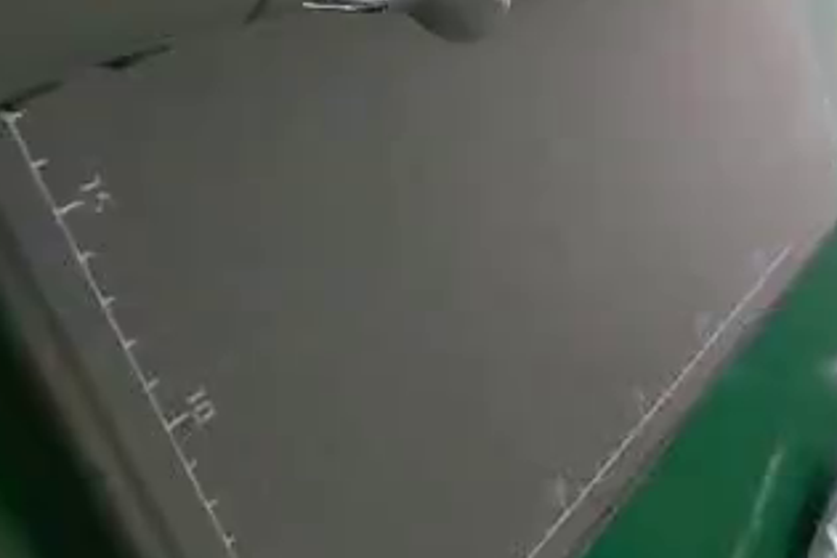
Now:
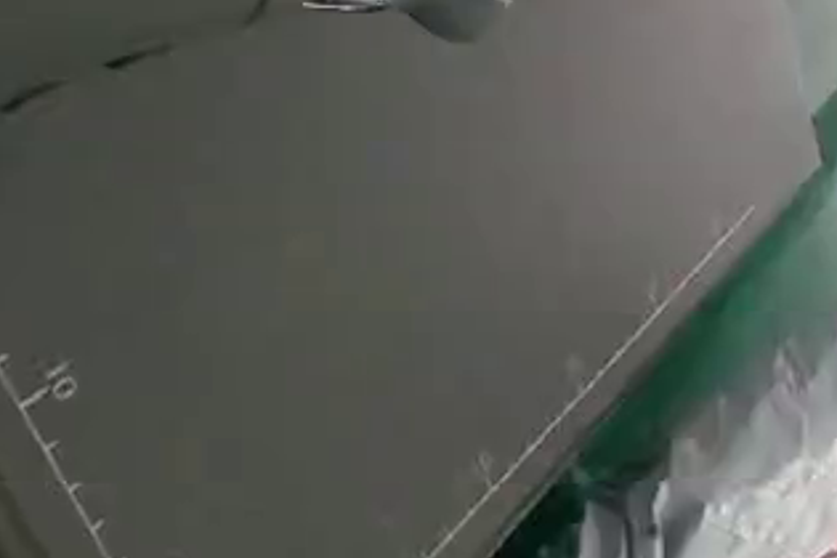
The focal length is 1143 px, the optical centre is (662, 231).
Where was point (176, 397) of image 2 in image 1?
[295, 420]
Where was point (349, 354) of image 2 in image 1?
[441, 382]
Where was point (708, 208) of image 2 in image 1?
[752, 244]
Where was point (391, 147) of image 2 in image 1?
[475, 188]
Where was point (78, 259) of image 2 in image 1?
[212, 292]
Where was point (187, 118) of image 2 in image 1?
[301, 163]
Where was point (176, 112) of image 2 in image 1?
[292, 158]
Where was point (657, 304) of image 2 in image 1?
[710, 335]
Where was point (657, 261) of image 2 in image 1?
[709, 295]
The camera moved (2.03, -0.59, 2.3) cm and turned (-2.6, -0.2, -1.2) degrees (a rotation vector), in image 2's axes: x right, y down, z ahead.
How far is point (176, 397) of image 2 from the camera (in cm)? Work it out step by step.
Same point in image 1: (295, 420)
Lens distortion: small
With the camera's turn undone = (295, 420) rotated by (2.6, 0.2, 1.2) degrees = (298, 359)
Parallax in x = 298 − 176 = 122 px
Pixels from centre = 298 − 662 = -364 px
Depth = (focal length × move right − pixels from centre × move ahead) / parallax = (1143 × 2.03 − (-364) × 2.3) / 122 = (2320.29 − (-837.2)) / 122 = 3157.49 / 122 = 25.9 cm
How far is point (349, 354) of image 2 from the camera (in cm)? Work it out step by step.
Same point in image 1: (441, 382)
Lens distortion: small
With the camera's turn undone = (441, 382) rotated by (2.6, 0.2, 1.2) degrees = (444, 325)
Parallax in x = 444 − 349 = 95 px
Pixels from centre = 444 − 662 = -218 px
Depth = (focal length × move right − pixels from centre × move ahead) / parallax = (1143 × 2.03 − (-218) × 2.3) / 95 = (2320.29 − (-501.4)) / 95 = 2821.69 / 95 = 29.7 cm
